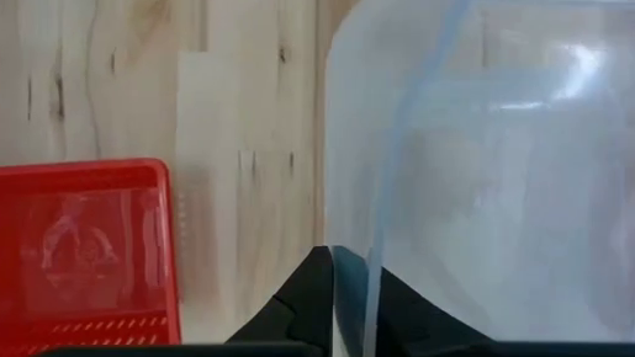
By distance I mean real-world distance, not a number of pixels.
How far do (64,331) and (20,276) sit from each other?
5.3cm

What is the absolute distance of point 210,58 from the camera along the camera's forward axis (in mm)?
282

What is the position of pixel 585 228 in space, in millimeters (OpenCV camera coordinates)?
(195, 37, 299)

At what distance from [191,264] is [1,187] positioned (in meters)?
0.125

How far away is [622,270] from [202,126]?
32.7 centimetres

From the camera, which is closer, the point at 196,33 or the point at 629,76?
the point at 196,33

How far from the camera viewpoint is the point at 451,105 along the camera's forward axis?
10.86 inches

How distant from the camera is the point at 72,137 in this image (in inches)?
10.60

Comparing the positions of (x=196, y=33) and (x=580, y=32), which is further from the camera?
(x=580, y=32)

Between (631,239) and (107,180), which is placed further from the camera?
(631,239)

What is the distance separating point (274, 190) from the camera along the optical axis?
0.928ft

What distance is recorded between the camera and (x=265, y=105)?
0.934ft

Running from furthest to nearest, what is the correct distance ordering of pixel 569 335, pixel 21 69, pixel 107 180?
pixel 569 335
pixel 21 69
pixel 107 180

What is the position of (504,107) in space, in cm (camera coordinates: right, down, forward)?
(13.0, -4.9, 28.8)

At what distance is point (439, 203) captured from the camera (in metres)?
0.274

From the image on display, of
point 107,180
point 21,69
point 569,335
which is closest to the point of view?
point 107,180

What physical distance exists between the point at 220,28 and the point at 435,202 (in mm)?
193

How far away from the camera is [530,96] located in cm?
29.6

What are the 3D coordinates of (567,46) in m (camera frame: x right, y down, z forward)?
(0.184, -0.097, 0.306)

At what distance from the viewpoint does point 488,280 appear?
28.2cm

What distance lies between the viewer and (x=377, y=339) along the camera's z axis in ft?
0.223

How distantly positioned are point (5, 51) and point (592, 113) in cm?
42.2

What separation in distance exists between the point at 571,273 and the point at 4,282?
39.7cm
